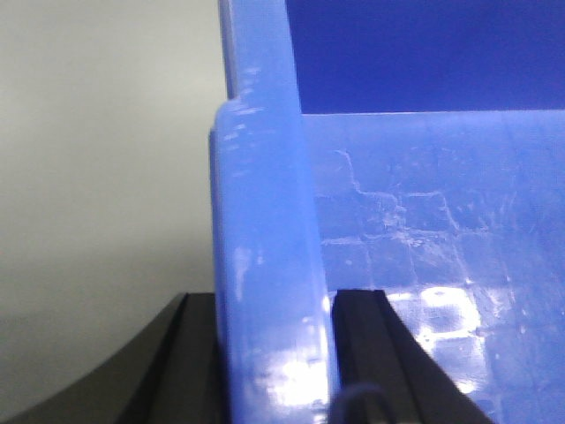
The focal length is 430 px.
Q: Taking depth into account, what's the distance between the point at (452, 26) and the point at (482, 104)? Round it. Tell me briefly.
A: Somewhere around 0.10 meters.
Q: Checking: how far is the point at (199, 324) from the point at (316, 352)? Round it. Tell me briefly.
A: Looks like 0.03 meters.
Q: From where this photo was taken, how far away is the point at (316, 352)? Round it. Tell me briefly.
A: I'd estimate 0.07 meters.
